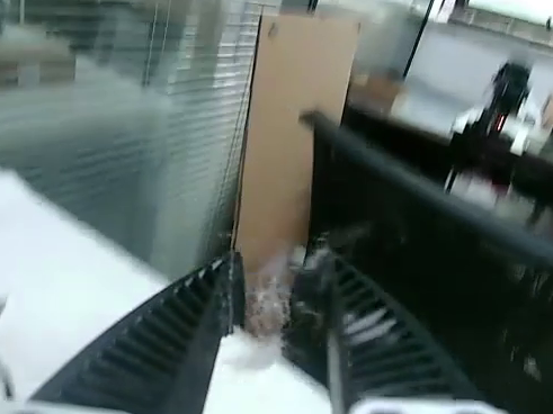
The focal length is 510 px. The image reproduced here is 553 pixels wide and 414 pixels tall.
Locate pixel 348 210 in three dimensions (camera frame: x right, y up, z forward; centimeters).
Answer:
(9.0, -0.5, 63.7)

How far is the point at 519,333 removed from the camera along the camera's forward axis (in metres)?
0.537

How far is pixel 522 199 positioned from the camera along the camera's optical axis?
1.154 metres

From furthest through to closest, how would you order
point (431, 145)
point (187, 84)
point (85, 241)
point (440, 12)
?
point (440, 12)
point (431, 145)
point (187, 84)
point (85, 241)

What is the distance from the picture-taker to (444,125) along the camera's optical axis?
1.479m

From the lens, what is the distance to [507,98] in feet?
3.462

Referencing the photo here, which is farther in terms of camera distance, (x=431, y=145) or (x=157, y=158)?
(x=431, y=145)

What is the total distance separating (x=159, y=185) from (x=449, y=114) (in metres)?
1.020

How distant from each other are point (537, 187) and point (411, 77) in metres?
0.989

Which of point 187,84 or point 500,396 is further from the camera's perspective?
point 187,84

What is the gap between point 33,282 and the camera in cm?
51.1

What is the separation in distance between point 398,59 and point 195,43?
43.92 inches

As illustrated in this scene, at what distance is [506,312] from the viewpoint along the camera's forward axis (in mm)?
531

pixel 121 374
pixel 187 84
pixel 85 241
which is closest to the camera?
pixel 121 374

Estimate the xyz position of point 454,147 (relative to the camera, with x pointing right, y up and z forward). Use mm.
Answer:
(411, 137, 1176)

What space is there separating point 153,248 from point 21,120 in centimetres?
43.8

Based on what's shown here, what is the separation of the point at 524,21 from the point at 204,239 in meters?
1.548

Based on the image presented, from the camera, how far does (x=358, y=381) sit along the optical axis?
0.088m

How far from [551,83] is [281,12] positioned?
1.189 m

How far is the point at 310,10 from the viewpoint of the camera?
3.993ft

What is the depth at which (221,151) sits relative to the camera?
1.161m

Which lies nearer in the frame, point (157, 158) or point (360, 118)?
point (157, 158)

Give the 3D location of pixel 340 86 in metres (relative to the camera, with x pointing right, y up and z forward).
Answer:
(0.163, 0.308, 1.282)
